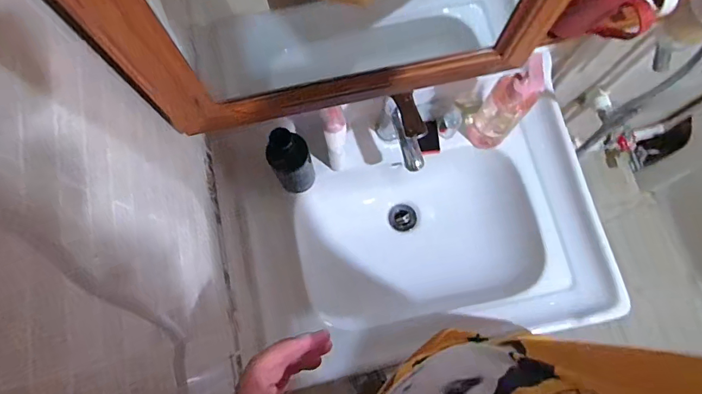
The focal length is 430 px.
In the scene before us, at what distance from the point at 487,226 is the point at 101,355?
0.733 metres

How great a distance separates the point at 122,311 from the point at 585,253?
2.347 ft

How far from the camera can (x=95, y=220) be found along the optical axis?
31.7cm

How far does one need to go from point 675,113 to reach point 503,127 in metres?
1.004

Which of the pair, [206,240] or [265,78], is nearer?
[206,240]

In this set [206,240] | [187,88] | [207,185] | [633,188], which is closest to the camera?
[187,88]

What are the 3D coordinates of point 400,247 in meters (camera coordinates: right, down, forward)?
(0.107, 0.110, 0.939)

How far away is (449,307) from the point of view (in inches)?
35.45

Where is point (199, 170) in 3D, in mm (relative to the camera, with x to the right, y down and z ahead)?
(-212, -37, 601)

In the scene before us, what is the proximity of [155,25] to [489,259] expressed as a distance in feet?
2.397

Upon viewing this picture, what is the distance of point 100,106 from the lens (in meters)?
0.360

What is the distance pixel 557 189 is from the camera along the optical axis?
0.794 m

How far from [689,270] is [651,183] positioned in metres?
0.331

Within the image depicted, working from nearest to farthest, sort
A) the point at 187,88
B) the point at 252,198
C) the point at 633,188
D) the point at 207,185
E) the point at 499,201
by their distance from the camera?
the point at 187,88 < the point at 207,185 < the point at 252,198 < the point at 499,201 < the point at 633,188

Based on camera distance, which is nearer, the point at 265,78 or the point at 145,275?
the point at 145,275

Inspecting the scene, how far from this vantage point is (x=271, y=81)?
931mm

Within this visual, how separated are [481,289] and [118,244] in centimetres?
71.6

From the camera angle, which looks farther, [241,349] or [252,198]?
[252,198]

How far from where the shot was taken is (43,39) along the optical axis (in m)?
0.299

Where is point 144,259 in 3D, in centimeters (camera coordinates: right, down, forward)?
(-18.5, 5.5, 38.2)

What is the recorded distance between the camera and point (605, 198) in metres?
1.715

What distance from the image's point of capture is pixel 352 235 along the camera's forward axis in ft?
3.070

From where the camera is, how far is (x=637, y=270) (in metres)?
1.677
